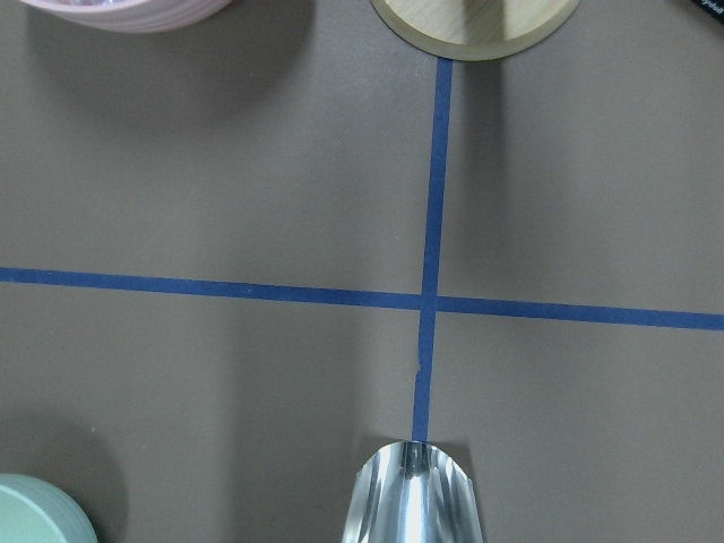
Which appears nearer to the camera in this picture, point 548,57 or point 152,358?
point 548,57

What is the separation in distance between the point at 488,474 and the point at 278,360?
0.503 feet

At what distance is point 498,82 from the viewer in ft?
1.094

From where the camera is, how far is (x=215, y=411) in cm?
34.9

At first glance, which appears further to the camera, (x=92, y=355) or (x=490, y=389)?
(x=92, y=355)

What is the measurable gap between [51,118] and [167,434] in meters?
0.232

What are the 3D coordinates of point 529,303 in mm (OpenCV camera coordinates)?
(105, 22, 331)

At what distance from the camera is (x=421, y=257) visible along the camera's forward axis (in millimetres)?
337

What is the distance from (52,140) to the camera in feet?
1.181

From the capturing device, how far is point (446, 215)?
13.23 inches

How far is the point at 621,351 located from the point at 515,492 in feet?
0.366

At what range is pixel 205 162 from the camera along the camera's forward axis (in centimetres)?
35.0

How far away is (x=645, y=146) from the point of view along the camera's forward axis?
32.5 centimetres

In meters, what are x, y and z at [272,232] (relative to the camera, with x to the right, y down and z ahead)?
(-0.060, -0.025, 0.346)

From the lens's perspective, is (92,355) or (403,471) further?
(92,355)

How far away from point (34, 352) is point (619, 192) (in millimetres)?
403

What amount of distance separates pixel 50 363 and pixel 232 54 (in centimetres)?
24.5

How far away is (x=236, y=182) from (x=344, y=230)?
79 mm

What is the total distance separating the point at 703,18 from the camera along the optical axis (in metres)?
0.322

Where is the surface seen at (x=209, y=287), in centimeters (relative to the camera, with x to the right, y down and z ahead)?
(-10.3, 1.2, 35.0)

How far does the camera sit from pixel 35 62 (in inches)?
14.23
